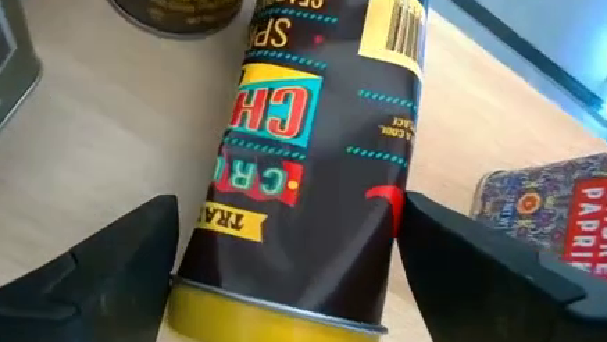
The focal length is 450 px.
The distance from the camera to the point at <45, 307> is 0.056 meters.
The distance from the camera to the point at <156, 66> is 0.129 meters.
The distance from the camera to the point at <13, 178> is 0.108 meters.
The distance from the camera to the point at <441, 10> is 1.429 meters.
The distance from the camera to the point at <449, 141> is 0.170 meters.
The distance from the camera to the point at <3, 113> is 0.105 meters.
